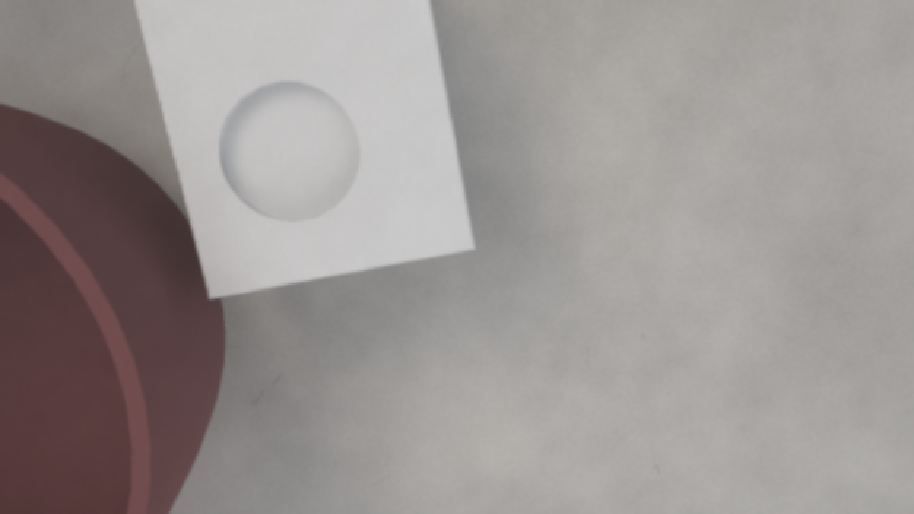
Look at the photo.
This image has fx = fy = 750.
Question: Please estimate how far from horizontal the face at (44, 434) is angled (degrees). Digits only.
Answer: 0

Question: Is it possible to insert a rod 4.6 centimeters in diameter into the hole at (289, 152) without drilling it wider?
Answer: Nope.

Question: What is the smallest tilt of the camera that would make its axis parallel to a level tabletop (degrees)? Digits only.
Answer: 80

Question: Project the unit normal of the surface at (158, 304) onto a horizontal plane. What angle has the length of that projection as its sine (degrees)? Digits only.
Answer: 89

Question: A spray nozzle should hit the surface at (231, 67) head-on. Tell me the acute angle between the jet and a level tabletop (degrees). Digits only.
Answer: 90

